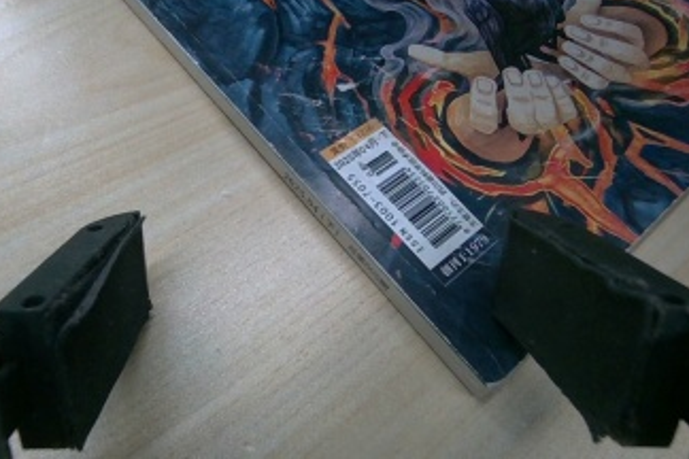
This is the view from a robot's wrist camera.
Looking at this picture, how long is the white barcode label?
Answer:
4.3 cm
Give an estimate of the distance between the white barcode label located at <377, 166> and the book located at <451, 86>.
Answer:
3.9 cm
